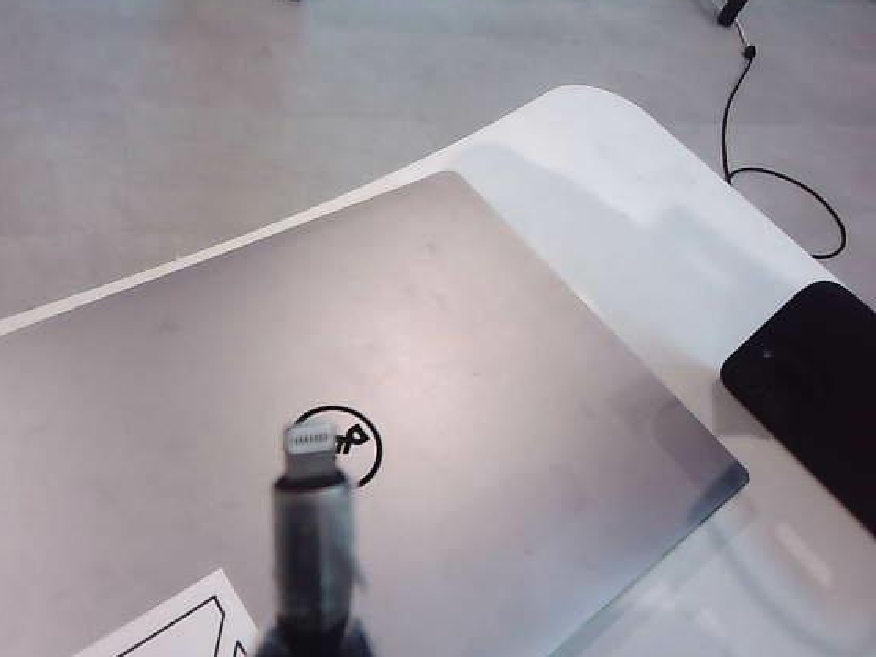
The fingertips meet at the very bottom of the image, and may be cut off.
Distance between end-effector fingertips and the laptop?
0.208 meters
